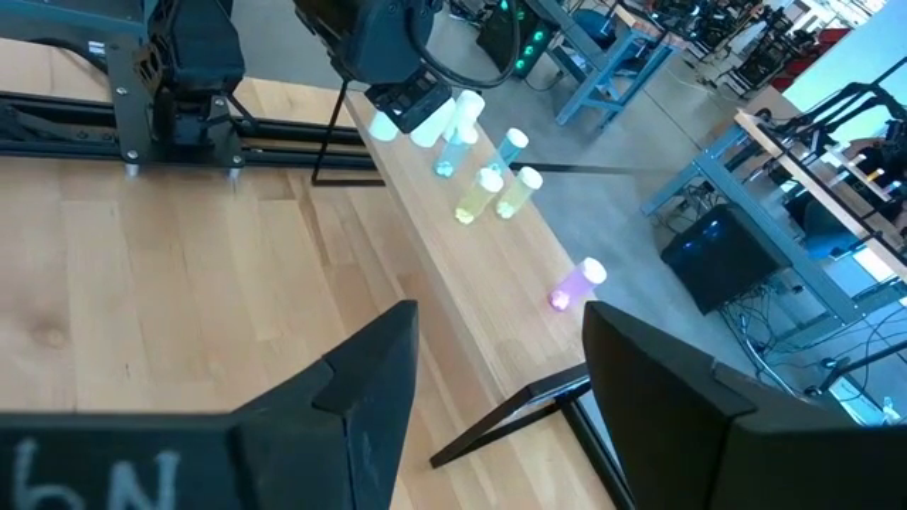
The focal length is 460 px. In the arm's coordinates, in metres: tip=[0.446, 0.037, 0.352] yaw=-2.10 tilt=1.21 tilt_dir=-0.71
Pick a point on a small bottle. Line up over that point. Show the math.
Small bottle: at (489, 182)
Where the gripper would land: below the image
Gap right in the image ~ 0.098 m
Gap up in the image ~ 0.305 m
Image right, in the arm's axes = (cos(yaw), sin(yaw)) = (cos(-2.10), sin(-2.10)) = (-0.505, -0.863)
Image up, in the arm's axes = (-sin(yaw), cos(yaw)) = (0.863, -0.505)
Move = gap right * image right + gap up * image up = 0.098 * (-0.505, -0.863) + 0.305 * (0.863, -0.505) = (0.214, -0.239) m
New position = tip + move = (0.446, 0.037) + (0.214, -0.239) = (0.660, -0.202) m
Length of the move = sqrt(0.214**2 + (-0.239)**2) = 0.321 m
Lined up before the move (within 0.02 m)? 0.321 >= 0.02, so no
